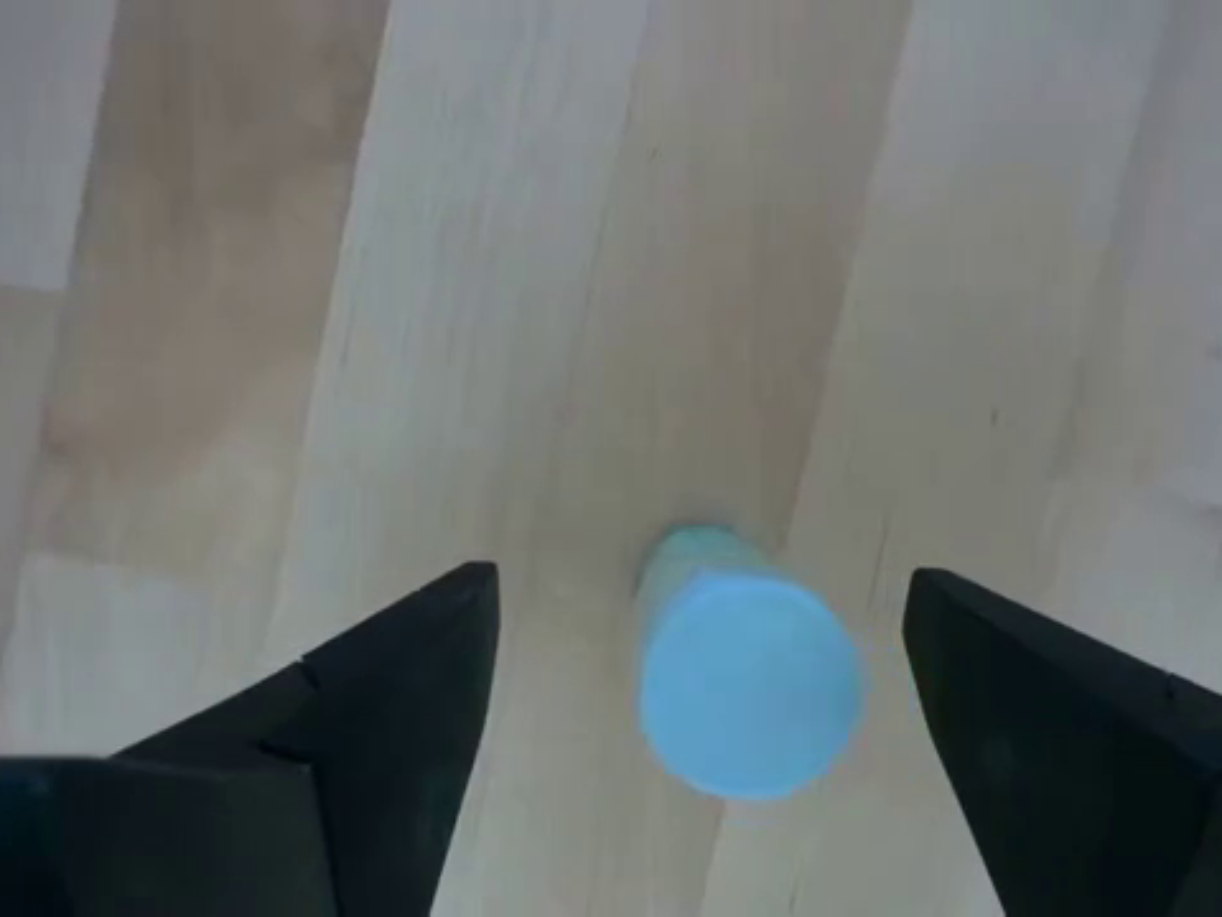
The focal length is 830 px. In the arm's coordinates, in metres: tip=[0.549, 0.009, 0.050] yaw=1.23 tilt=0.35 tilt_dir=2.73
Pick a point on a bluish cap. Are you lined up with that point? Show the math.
Bluish cap: pixel (749, 686)
Where the gripper would land: (707, 609)
Gap right in the picture ≈ 0.003 m
Gap up in the picture ≈ -0.005 m
Picture right, in the arm's axes = (cos(yaw), sin(yaw)) = (cos(1.23), sin(1.23)) = (0.334, 0.942)
Picture up, in the arm's axes = (-sin(yaw), cos(yaw)) = (-0.942, 0.334)
Move = gap right · picture right + gap up · picture up = 0.003 · (0.334, 0.942) + (-0.005) · (-0.942, 0.334) = (0.006, 0.001) m
Goal = tip + move = (0.549, 0.009) + (0.006, 0.001) = (0.555, 0.010) m
Length of the move = √(0.006² + 0.001²) = 0.006 m
Lined up (within 0.02 m)? 0.006 < 0.02, so yes
